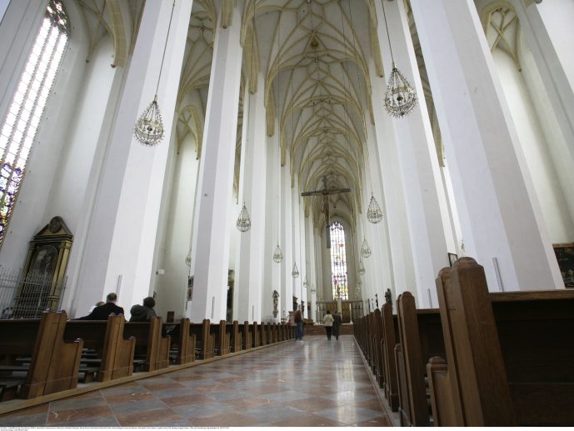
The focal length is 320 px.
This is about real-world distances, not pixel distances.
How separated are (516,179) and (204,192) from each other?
6711mm

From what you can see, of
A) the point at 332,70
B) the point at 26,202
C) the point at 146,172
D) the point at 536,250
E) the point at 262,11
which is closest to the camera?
the point at 536,250

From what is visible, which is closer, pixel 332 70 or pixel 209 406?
pixel 209 406

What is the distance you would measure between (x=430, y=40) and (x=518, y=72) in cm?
1011

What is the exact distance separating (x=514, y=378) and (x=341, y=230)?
31.7 m

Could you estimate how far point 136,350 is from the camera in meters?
4.76

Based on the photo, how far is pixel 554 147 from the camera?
1049cm

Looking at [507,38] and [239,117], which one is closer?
[507,38]

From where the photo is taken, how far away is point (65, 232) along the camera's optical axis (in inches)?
413

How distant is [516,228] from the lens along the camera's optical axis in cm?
343

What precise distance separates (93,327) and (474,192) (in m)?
4.70

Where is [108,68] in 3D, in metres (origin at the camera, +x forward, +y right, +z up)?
(12.53, -6.87, 5.66)

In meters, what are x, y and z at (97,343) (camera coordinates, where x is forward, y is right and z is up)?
(3.58, -2.09, -1.41)

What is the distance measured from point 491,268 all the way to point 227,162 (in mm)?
6841

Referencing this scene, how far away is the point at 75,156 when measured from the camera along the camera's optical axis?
38.4 ft

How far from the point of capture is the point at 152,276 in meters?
14.4

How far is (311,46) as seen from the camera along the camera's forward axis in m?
15.1

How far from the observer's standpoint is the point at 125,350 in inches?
144

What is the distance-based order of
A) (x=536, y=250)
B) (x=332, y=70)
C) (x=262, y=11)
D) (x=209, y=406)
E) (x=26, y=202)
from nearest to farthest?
(x=209, y=406)
(x=536, y=250)
(x=26, y=202)
(x=262, y=11)
(x=332, y=70)

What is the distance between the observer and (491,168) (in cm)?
367

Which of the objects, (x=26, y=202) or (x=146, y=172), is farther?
(x=26, y=202)

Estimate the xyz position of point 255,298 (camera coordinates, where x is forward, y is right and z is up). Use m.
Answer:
(11.41, -1.12, -2.99)

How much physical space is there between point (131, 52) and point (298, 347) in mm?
11793
